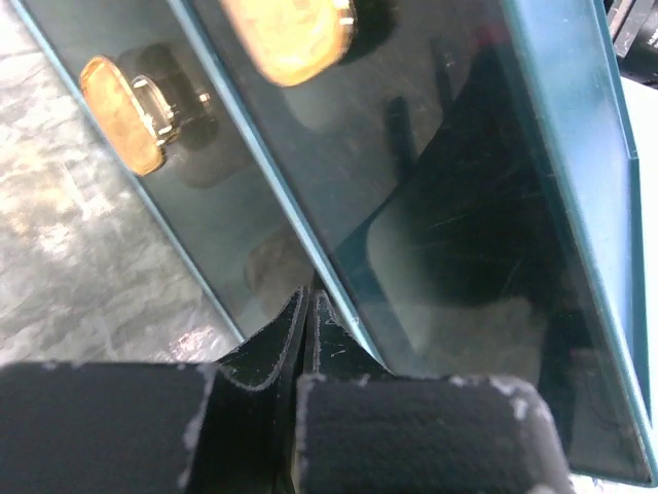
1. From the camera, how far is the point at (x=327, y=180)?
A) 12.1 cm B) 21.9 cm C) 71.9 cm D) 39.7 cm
A
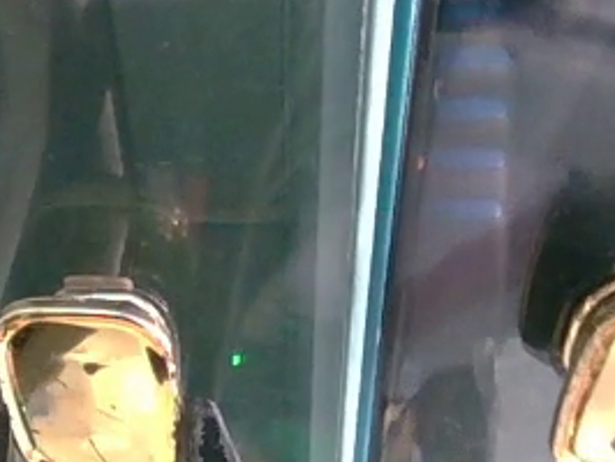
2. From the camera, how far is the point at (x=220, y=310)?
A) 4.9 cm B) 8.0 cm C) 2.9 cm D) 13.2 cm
D
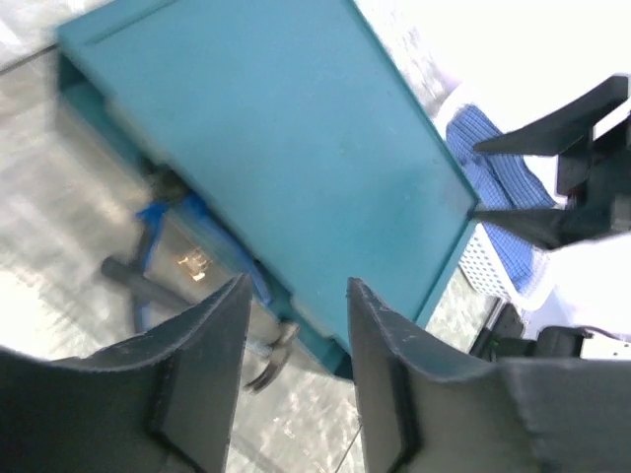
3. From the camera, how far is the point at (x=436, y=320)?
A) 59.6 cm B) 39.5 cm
A
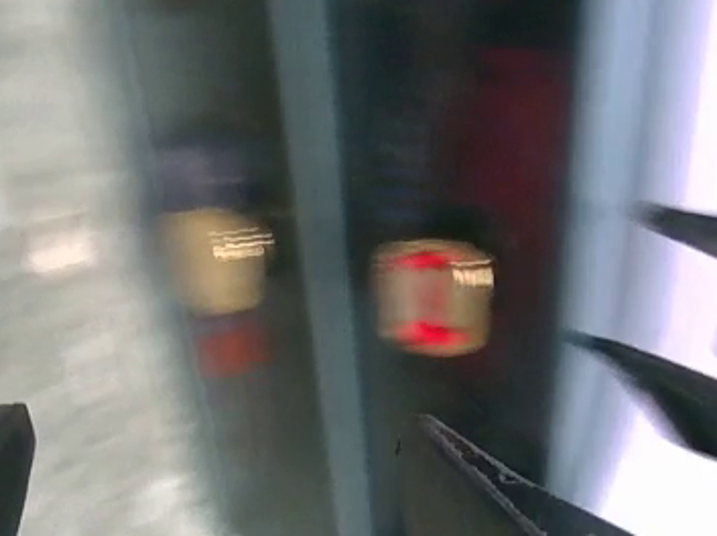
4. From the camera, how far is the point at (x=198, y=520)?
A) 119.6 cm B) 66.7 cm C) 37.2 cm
C
